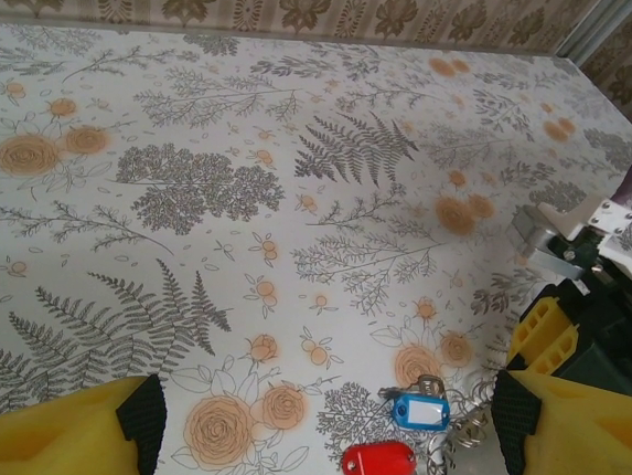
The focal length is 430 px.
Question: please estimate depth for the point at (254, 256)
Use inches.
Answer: It's roughly 12.8 in from the lens.

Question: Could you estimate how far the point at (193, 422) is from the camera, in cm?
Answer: About 25.1 cm.

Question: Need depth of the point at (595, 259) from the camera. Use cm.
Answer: Its depth is about 23.8 cm.

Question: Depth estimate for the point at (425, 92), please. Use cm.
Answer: The point at (425, 92) sits about 53.5 cm away.

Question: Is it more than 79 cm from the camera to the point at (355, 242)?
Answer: No.

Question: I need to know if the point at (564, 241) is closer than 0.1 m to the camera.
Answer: No.

